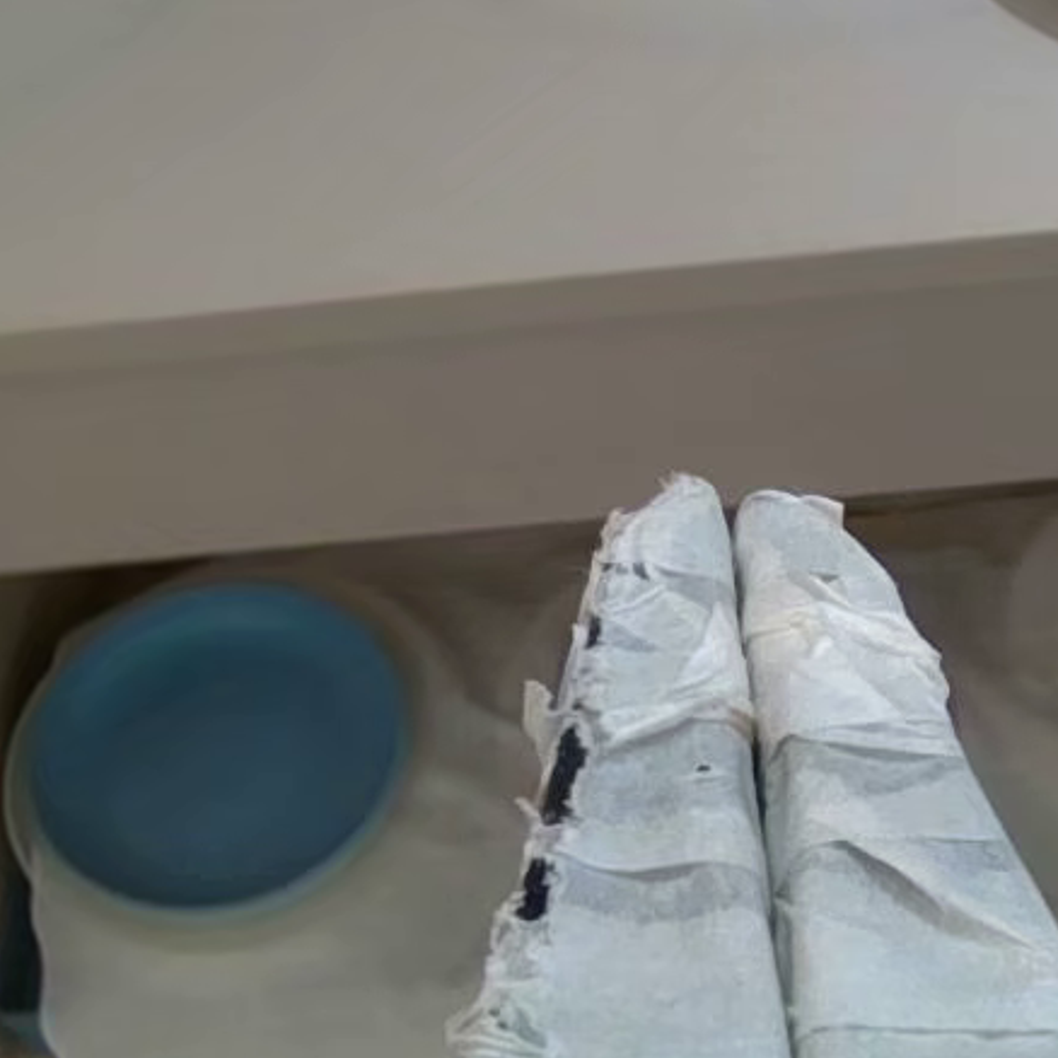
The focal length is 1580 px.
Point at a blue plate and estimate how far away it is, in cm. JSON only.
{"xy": [216, 721], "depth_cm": 85.4}
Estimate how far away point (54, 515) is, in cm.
46.0
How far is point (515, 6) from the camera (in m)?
0.484
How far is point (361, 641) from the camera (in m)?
0.856
